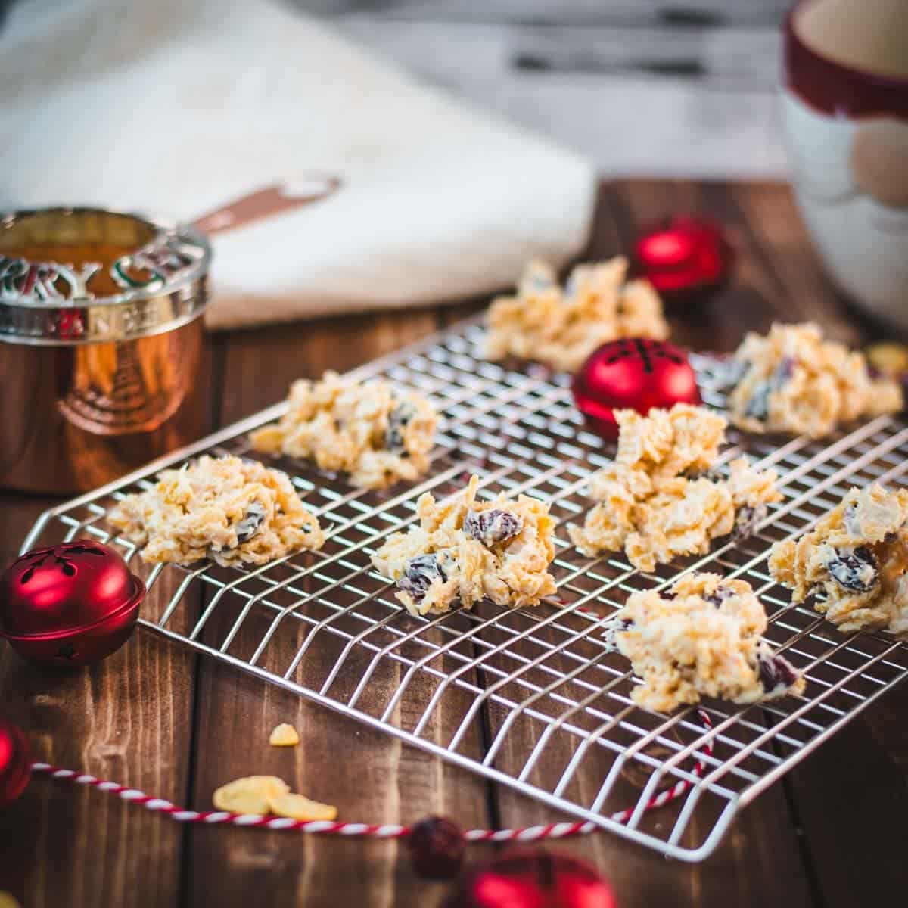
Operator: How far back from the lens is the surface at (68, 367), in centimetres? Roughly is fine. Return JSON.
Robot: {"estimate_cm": 61}
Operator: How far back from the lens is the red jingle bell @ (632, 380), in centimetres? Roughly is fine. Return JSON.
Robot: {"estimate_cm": 64}
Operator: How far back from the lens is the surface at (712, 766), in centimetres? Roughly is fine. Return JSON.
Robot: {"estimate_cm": 51}
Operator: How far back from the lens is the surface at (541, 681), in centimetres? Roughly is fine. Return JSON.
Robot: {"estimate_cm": 54}
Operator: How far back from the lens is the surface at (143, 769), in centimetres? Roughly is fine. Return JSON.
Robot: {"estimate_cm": 51}
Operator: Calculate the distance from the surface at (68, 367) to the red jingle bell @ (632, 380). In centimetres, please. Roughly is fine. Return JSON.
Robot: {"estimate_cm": 17}
